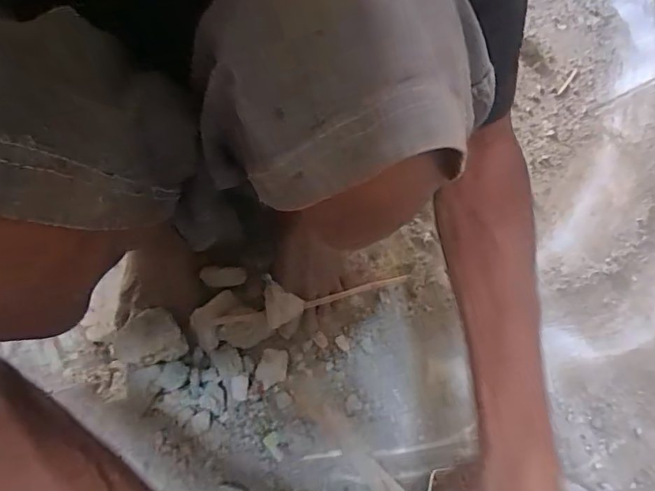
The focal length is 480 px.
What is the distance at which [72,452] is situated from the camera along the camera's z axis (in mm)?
253

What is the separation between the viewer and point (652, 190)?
0.681m

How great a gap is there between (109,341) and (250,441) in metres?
0.203

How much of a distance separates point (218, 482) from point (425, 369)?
252mm

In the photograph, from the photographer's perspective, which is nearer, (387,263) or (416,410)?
(416,410)

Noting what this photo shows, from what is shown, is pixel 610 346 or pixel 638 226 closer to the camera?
pixel 610 346

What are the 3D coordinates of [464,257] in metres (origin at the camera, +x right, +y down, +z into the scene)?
(0.098, 0.009, 0.344)

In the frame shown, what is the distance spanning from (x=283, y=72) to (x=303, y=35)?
1.3 centimetres

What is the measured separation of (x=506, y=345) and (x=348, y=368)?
0.881 feet

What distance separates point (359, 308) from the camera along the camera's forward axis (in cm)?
58.4

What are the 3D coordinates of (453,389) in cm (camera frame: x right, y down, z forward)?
(14.4, 16.5, 54.9)

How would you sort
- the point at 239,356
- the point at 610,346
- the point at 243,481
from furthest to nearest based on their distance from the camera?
the point at 610,346 > the point at 239,356 > the point at 243,481

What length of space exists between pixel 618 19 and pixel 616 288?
1.682 feet

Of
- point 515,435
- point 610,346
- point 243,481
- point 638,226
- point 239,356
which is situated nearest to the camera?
point 515,435

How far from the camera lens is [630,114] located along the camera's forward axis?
744 mm

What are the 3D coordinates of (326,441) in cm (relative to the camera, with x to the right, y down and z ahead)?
(-0.1, 21.2, 52.0)

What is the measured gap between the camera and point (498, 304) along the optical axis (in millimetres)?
321

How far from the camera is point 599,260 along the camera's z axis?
63.5 cm

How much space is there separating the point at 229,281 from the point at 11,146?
446mm

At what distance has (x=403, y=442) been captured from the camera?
1.706 ft

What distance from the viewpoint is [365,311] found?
1.913ft

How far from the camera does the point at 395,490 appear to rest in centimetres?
32.8
